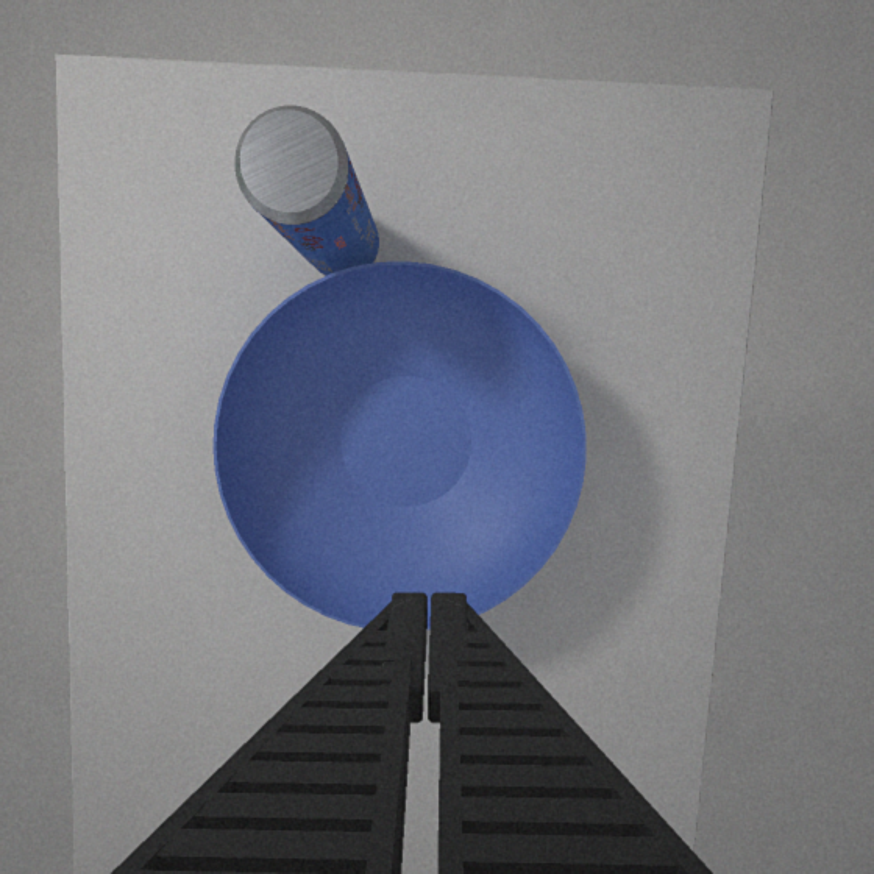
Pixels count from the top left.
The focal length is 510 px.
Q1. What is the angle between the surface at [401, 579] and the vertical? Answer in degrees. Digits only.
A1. 48

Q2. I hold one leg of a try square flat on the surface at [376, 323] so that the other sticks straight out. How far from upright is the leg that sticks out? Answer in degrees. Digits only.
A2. 36

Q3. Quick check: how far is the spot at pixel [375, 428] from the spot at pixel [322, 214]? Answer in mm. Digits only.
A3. 169

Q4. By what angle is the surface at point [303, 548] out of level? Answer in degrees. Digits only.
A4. 47

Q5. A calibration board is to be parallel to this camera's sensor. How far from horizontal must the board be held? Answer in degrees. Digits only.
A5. 6

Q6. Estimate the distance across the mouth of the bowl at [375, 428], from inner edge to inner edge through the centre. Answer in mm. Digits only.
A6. 225

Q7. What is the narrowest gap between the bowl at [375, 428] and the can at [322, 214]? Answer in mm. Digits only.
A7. 9

